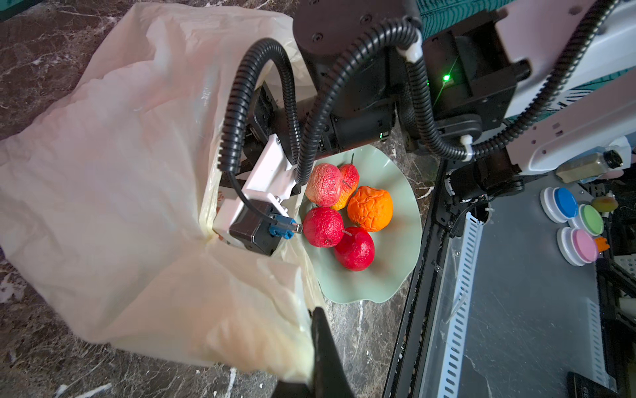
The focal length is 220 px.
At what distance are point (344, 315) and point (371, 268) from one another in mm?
77

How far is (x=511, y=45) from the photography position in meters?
0.129

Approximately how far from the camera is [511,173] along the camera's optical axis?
34.5 centimetres

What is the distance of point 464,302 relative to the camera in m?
0.408

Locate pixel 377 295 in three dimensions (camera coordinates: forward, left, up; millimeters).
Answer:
(300, -87, -129)

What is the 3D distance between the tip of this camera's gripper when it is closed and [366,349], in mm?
299

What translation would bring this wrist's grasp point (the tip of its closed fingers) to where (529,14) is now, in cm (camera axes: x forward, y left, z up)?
(3.2, -12.4, 14.6)

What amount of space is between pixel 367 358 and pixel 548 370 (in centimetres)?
39.1

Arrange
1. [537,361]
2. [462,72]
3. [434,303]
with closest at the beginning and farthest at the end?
[462,72], [434,303], [537,361]

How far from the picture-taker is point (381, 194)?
0.335 meters

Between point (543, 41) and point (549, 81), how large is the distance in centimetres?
2.2

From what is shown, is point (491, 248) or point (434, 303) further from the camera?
point (491, 248)

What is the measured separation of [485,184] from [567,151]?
123 millimetres

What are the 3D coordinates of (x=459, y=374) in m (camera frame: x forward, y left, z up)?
(0.364, -0.241, -0.278)

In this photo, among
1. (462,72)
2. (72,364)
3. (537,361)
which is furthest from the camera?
(537,361)

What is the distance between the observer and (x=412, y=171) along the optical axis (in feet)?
1.518

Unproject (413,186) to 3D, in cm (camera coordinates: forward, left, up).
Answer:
(45.3, -20.6, 1.2)

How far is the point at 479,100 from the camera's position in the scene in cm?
13.3

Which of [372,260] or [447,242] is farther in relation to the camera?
[447,242]

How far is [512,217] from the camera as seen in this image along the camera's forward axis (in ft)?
1.704

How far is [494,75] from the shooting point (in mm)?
129

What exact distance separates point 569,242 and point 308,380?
773 millimetres

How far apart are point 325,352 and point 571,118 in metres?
0.374

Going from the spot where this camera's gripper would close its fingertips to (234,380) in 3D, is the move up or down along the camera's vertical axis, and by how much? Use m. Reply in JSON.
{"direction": "down", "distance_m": 0.162}

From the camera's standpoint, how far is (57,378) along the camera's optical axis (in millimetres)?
225

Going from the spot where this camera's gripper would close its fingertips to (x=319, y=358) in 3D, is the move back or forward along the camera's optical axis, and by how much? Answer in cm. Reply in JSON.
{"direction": "back", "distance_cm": 2.8}

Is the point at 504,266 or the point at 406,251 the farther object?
the point at 504,266
